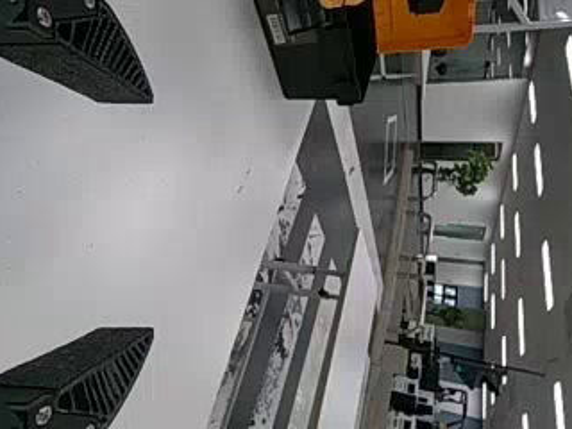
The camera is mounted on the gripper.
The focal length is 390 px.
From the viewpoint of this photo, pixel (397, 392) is 333.5 in away.
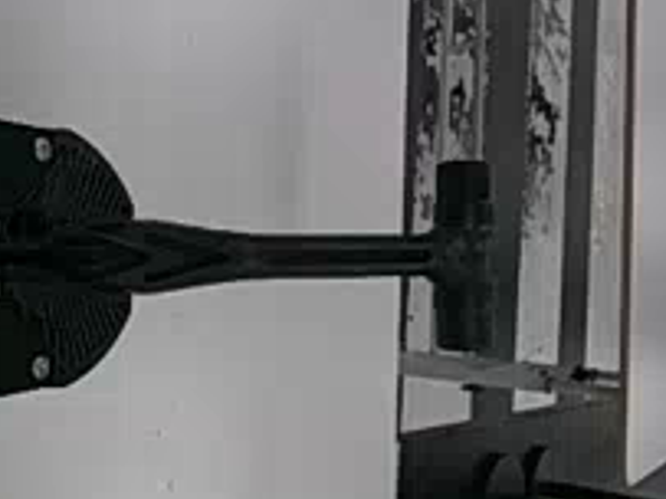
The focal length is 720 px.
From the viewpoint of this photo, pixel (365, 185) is 20.4 in away.
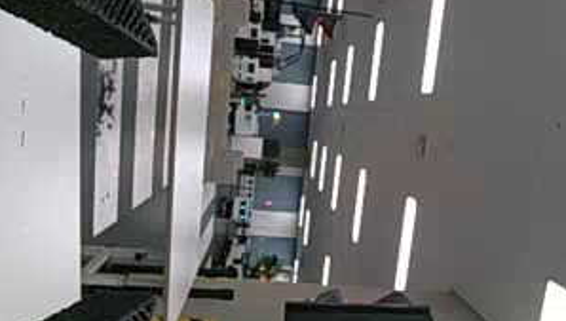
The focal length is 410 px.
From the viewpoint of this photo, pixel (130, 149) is 124.9 in away.
